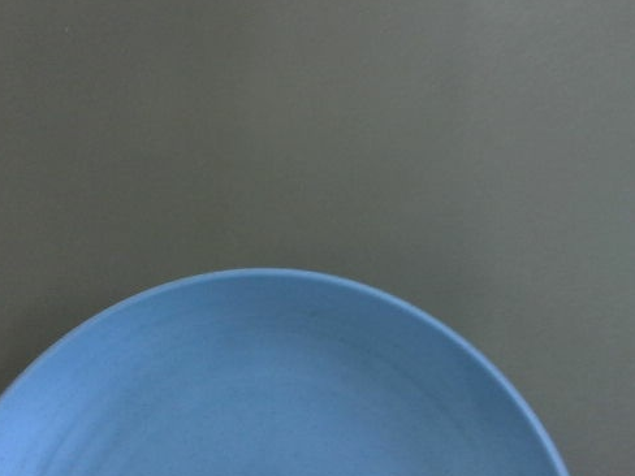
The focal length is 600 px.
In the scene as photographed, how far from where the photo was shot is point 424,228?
245 mm

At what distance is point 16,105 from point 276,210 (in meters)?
0.121

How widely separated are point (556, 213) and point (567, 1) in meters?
0.095

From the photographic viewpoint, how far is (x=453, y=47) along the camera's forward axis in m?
0.256

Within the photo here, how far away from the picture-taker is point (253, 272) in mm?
213

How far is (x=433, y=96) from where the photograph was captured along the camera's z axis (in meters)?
0.253

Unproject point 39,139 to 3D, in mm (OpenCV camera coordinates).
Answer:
(-117, -41, 253)

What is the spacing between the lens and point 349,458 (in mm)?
229

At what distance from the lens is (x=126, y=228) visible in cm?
24.7

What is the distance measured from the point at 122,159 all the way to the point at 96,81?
3.7 centimetres

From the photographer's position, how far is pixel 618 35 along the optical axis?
25.6 centimetres

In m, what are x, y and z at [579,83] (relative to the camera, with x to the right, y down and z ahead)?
(0.111, -0.065, 0.253)

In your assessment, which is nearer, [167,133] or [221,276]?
[221,276]

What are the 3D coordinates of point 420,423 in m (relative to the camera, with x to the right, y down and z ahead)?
(0.039, 0.069, 0.227)

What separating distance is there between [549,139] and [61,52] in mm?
211

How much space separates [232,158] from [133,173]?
0.042m

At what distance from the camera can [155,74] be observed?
10.09 inches

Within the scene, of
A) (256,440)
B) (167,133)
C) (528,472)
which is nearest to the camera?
(528,472)

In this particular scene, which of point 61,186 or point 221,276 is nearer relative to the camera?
point 221,276

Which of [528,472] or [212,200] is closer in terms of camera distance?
[528,472]

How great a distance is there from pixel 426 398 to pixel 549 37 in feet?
0.528

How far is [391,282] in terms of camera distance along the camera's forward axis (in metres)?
0.242

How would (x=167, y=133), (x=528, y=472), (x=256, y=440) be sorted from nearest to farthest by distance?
(x=528, y=472) → (x=256, y=440) → (x=167, y=133)
